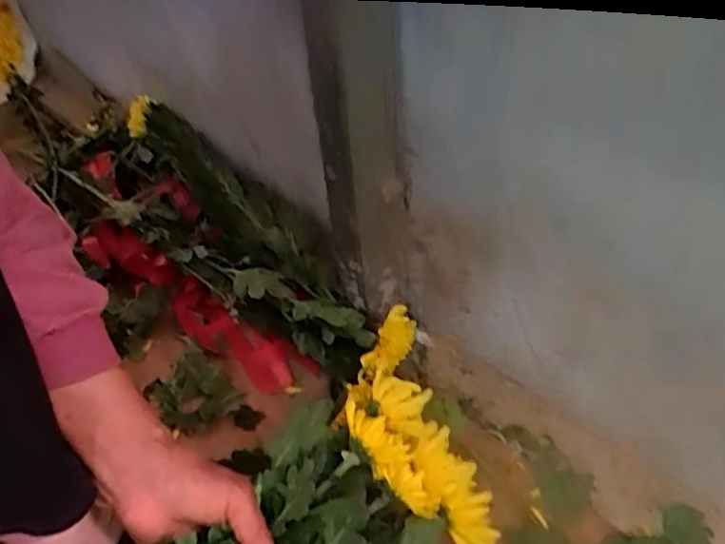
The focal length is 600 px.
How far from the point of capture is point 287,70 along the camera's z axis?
0.625m

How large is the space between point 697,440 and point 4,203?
54.4 cm

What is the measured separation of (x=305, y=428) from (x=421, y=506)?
10.4 cm

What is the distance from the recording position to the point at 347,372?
598 mm

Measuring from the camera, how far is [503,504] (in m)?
0.520

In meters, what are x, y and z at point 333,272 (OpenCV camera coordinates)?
(-0.029, 0.000, 0.609)

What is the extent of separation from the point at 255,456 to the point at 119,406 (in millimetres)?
180

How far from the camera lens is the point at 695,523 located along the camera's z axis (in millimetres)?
505

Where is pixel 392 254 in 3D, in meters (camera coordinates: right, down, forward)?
(0.032, -0.019, 0.638)

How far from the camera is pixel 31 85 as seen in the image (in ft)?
3.546

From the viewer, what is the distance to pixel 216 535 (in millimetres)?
414

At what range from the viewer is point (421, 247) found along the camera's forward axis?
602 mm

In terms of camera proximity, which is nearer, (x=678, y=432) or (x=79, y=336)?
(x=79, y=336)

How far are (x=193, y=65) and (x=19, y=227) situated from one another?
0.448 meters

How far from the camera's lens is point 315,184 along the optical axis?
0.678 metres

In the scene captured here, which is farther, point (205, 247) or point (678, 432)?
point (205, 247)

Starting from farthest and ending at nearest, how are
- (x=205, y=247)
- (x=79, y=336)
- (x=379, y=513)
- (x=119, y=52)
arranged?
(x=119, y=52) → (x=205, y=247) → (x=379, y=513) → (x=79, y=336)

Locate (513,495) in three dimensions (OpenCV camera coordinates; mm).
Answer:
(131, 194, 525)

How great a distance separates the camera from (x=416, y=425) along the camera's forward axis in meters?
0.476

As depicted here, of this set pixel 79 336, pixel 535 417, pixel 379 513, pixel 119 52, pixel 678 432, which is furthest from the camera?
pixel 119 52

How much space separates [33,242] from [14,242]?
1.2 centimetres

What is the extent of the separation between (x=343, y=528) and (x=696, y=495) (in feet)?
1.005

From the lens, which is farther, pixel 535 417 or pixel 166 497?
pixel 535 417
